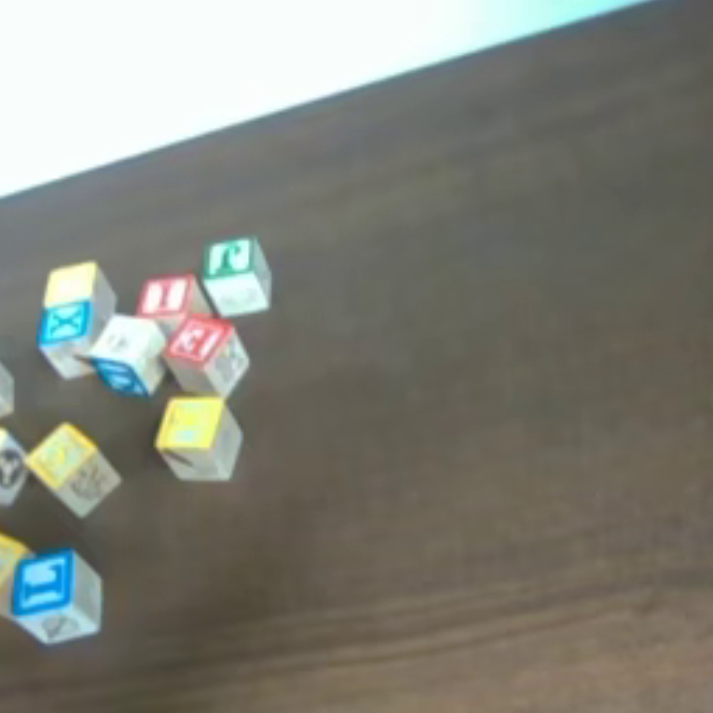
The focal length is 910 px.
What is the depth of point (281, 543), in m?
0.436
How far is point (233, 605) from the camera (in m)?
0.424
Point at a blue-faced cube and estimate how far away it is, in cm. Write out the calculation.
Location: (57, 602)
Endpoints: (57, 552), (57, 641)
Size in pixels = 641 − 552 = 89 px
Physical size ≈ 4.2 cm
Distance = focal length × physical size / size in pixels = 910 × 4.2 / 89 = 42.9 cm
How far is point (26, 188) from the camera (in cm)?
66.8
